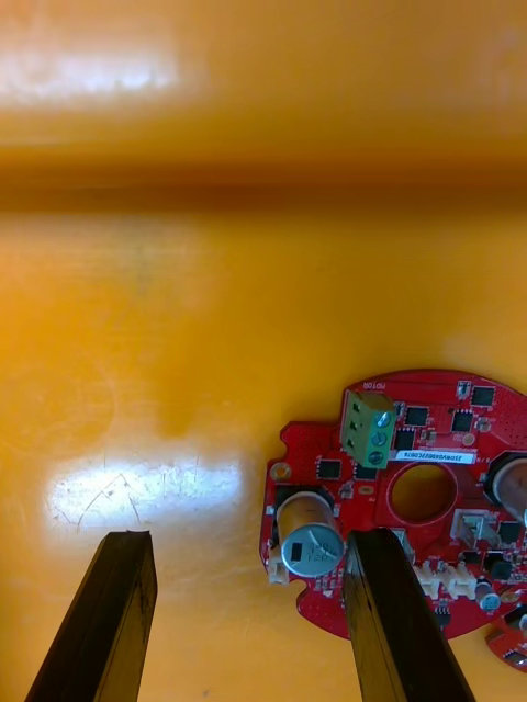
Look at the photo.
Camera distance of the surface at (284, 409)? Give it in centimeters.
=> 12 cm
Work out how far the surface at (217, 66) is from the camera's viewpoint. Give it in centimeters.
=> 9 cm
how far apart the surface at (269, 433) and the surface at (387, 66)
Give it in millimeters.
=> 96 mm
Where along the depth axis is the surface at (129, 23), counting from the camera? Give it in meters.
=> 0.09 m
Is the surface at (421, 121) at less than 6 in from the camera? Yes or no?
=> yes
